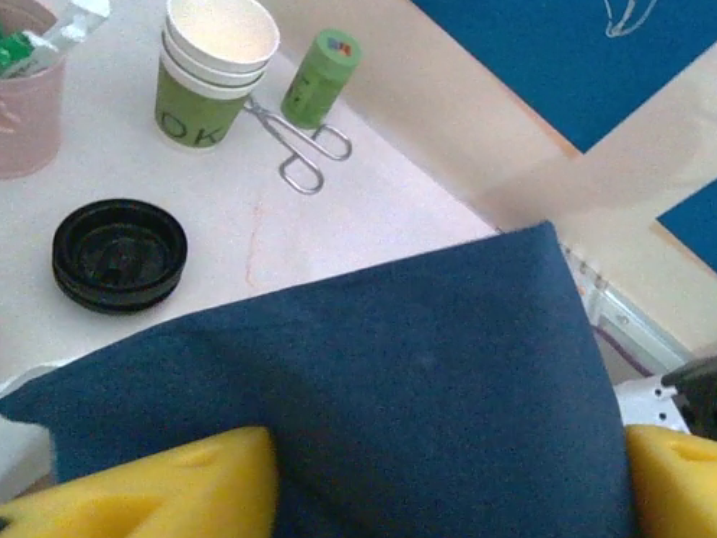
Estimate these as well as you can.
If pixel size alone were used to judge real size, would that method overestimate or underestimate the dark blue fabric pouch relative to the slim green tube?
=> Overestimate
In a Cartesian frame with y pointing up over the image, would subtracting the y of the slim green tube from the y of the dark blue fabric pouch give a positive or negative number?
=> Negative
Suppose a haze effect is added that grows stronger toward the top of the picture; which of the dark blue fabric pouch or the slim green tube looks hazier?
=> The slim green tube
